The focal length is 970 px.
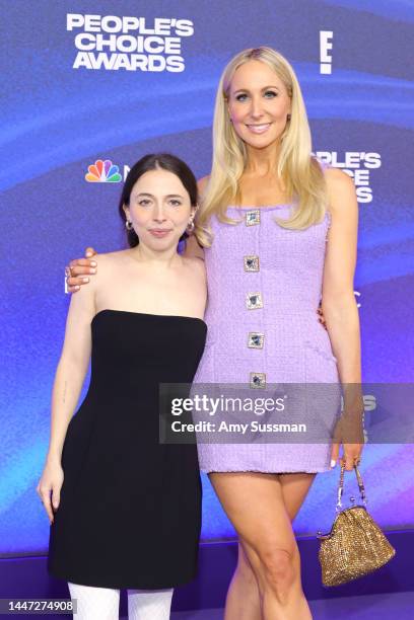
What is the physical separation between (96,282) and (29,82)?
1.54m

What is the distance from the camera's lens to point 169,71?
3.98 metres

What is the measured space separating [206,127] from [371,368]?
1240 millimetres

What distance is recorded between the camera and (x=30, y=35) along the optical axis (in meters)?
3.83

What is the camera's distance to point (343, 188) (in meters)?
2.83

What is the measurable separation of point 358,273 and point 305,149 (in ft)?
4.65

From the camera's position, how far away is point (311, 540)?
409 cm

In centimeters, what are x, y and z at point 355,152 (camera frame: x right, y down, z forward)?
(63, -67, 415)

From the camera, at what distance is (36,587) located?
3.84m

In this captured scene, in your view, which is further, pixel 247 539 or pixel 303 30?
pixel 303 30

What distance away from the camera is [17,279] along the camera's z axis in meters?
3.87

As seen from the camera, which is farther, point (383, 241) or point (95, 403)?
point (383, 241)

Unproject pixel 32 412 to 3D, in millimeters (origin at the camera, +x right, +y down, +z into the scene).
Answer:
(-699, 413, 3910)

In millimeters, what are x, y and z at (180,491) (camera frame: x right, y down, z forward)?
(-70, 473, 2529)

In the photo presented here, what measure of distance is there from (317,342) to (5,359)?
1.60 metres

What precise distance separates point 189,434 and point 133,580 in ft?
1.35

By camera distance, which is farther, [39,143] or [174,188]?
[39,143]

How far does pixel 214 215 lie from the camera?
2.82 m

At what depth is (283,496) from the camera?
2.77m

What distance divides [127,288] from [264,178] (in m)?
0.57

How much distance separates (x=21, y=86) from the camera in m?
3.85
